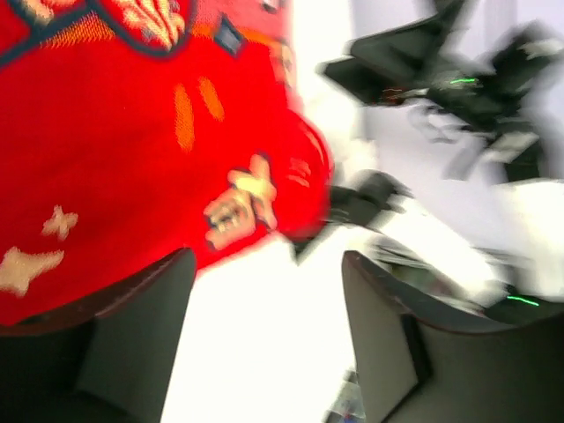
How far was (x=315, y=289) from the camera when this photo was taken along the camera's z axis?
646mm

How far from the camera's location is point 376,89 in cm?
42.5

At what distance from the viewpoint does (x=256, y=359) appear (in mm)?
505

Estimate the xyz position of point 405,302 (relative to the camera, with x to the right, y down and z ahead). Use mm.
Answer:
(32, 21, 86)

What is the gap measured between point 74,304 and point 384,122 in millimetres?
791

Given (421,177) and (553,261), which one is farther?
(421,177)

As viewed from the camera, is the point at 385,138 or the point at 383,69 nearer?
the point at 383,69

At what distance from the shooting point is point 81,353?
68mm

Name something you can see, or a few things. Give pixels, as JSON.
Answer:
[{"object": "pillowcase", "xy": [133, 149]}]

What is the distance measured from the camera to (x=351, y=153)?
0.726m

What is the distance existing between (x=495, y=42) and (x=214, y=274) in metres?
0.632

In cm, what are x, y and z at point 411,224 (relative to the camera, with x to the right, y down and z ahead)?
(20.1, 1.1, 51.7)

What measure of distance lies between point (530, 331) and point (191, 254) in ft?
0.416

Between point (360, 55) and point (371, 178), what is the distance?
0.807ft

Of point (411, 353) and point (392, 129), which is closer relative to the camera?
point (411, 353)

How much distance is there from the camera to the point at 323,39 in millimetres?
595

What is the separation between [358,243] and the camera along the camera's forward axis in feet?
2.626

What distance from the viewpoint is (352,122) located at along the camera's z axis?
0.727 meters
